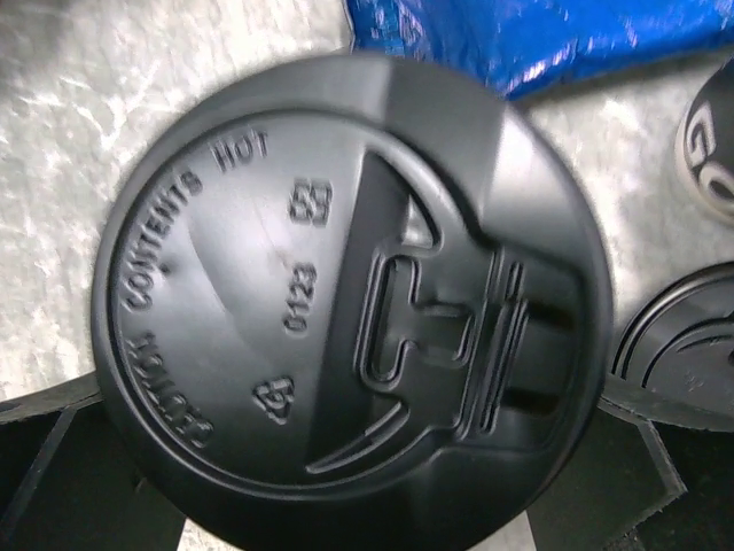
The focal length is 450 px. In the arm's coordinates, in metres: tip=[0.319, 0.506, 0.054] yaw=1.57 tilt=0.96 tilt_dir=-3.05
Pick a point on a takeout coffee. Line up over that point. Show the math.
Takeout coffee: pixel (344, 287)
Where the gripper would land: (359, 328)
Offset right in the picture ~ 0.011 m (as if seen from straight overhead; perspective puts the point's pixel left of the landing spot)
Offset up in the picture ~ 0.010 m
Picture right, in the arm's axes = (cos(yaw), sin(yaw)) = (cos(1.57), sin(1.57)) = (0.001, 1.000)
Picture up, in the arm's axes = (-sin(yaw), cos(yaw)) = (-1.000, 0.001)
Move = offset right * picture right + offset up * picture up = 0.011 * (0.001, 1.000) + 0.010 * (-1.000, 0.001) = (-0.010, 0.011) m
Target = tip + move = (0.319, 0.506) + (-0.010, 0.011) = (0.309, 0.517) m
Length of the move = sqrt((-0.010)**2 + 0.011**2) = 0.015 m
Lined up before the move (within 0.02 m)? 0.015 < 0.02, so yes
